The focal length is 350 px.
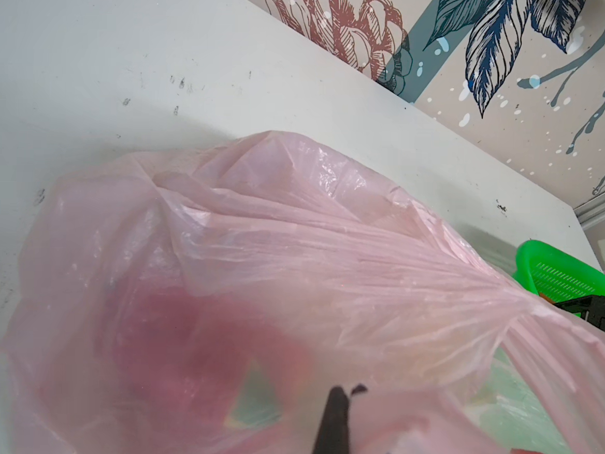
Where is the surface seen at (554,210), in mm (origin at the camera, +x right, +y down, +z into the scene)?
(571, -35, 721)

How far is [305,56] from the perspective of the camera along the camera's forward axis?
1.648 ft

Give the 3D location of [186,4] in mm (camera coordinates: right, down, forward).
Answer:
(-137, -251, 426)

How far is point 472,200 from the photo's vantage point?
550mm

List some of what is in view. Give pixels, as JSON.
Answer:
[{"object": "loop handles", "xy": [551, 346]}]

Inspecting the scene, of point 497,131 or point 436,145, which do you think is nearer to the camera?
point 436,145

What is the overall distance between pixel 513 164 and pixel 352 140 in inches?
18.73

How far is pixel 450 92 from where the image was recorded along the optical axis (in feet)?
1.976

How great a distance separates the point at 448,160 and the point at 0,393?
58.1 centimetres

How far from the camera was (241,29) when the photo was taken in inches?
18.03

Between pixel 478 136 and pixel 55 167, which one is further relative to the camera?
pixel 478 136

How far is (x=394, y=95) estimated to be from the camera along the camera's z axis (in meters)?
0.589

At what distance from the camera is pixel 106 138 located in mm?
299

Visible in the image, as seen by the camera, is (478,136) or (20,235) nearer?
(20,235)

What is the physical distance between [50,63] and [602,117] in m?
0.861

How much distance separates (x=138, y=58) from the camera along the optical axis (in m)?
0.352

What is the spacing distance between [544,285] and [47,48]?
56.7cm

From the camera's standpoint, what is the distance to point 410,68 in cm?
57.4
